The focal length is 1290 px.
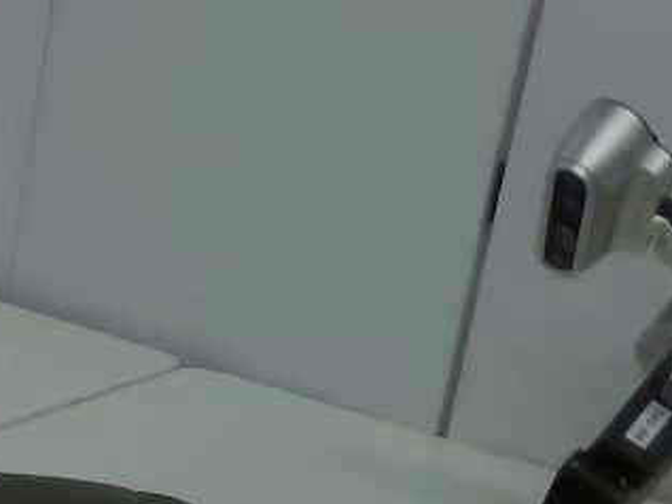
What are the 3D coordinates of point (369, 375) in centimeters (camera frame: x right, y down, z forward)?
(2.5, 9.1, 95.6)

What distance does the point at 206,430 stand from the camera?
83.2cm

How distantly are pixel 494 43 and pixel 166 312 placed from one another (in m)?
0.325

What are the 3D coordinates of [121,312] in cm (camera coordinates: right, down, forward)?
(-17.1, 4.9, 102.3)

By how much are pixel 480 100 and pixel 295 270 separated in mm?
184

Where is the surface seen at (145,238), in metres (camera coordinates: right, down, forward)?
(-0.150, -0.011, 1.009)

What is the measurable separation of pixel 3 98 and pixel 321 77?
0.278 metres

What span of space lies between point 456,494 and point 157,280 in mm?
318

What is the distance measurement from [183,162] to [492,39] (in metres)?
0.252

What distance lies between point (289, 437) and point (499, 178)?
0.232 m

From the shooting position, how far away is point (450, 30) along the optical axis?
0.913 metres

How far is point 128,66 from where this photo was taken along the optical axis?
999 mm

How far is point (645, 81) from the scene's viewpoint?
2.874 ft

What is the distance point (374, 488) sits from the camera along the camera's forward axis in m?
0.788

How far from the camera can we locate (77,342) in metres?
0.976

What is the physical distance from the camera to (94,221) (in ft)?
3.359

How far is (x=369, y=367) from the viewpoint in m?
0.955

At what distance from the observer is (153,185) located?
39.47 inches
